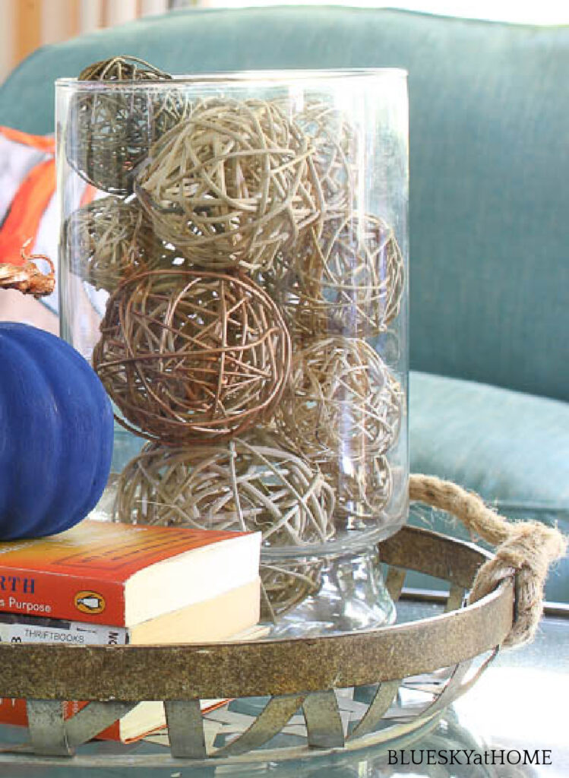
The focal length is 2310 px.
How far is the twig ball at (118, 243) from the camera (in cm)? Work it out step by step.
Edge pixels: (70, 268), (142, 210)
Physical size ≈ 5.0 cm
Size in pixels = √((142 − 70)² + (268 − 210)²) = 92 px
Depth = focal length × physical size / size in pixels = 2310 × 5.0 / 92 = 125.5 cm
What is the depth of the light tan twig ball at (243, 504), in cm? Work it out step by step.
Edge pixels: (128, 462), (318, 588)
Physical size ≈ 12.0 cm
Size in pixels = √((318 − 128)² + (588 − 462)²) = 228 px
Depth = focal length × physical size / size in pixels = 2310 × 12.0 / 228 = 121.6 cm
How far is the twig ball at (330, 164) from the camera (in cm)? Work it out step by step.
Edge pixels: (317, 99), (344, 211)
Physical size ≈ 6.2 cm
Size in pixels = √((344 − 317)² + (211 − 99)²) = 115 px
Depth = focal length × physical size / size in pixels = 2310 × 6.2 / 115 = 124.5 cm
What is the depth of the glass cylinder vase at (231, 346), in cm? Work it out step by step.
Edge pixels: (281, 71), (281, 634)
Physical size ≈ 29.8 cm
Size in pixels = 634 − 71 = 563 px
Depth = focal length × physical size / size in pixels = 2310 × 29.8 / 563 = 122.3 cm
